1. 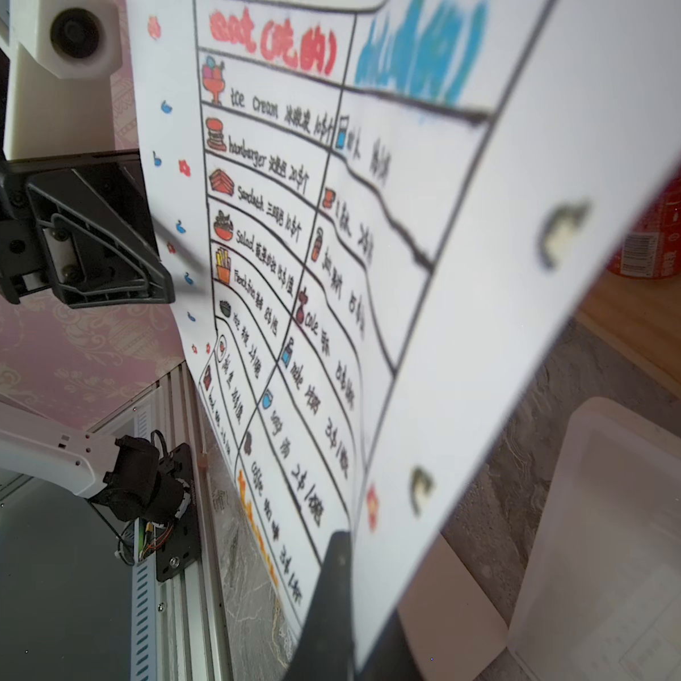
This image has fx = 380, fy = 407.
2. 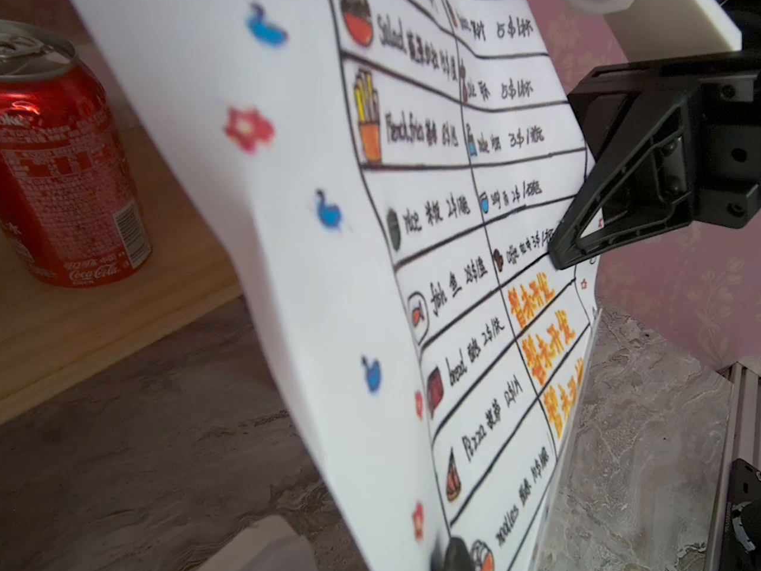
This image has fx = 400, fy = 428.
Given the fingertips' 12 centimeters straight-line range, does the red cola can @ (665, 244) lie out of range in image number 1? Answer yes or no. Yes
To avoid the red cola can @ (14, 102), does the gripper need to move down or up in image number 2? Down
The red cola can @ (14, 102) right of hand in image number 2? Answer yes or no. No
